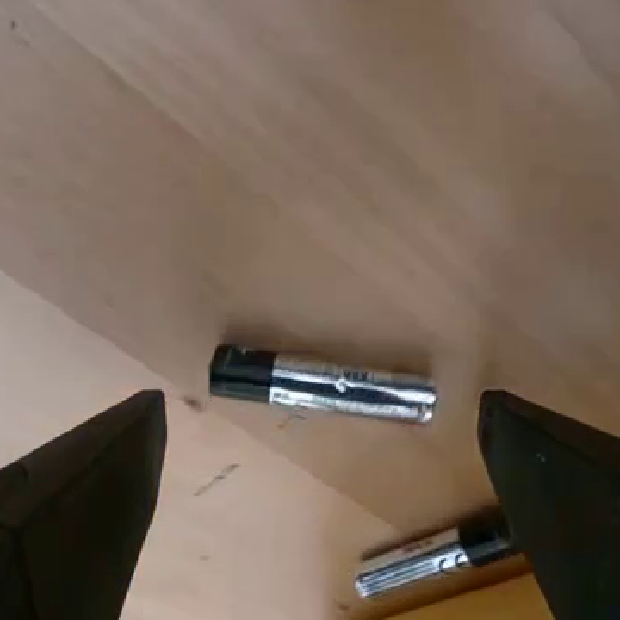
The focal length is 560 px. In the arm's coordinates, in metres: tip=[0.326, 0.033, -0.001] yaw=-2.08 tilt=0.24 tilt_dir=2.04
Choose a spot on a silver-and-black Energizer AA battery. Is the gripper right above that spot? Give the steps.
Silver-and-black Energizer AA battery: at (255, 376)
Where the gripper would land: (337, 401)
Offset right in the image ≈ -0.016 m
Offset up in the image ≈ 0.005 m
Image right, in the arm's axes = (cos(yaw), sin(yaw)) = (cos(-2.08), sin(-2.08)) = (-0.487, -0.873)
Image up, in the arm's axes = (-sin(yaw), cos(yaw)) = (0.873, -0.487)
Move = offset right × image right + offset up × image up = -0.016 × (-0.487, -0.873) + 0.005 × (0.873, -0.487) = (0.012, 0.012) m
Target = tip + move = (0.326, 0.033) + (0.012, 0.012) = (0.338, 0.045) m
Distance to move = √(0.012² + 0.012²) = 0.017 m
Lined up (within 0.02 m)? 0.017 < 0.02, so yes
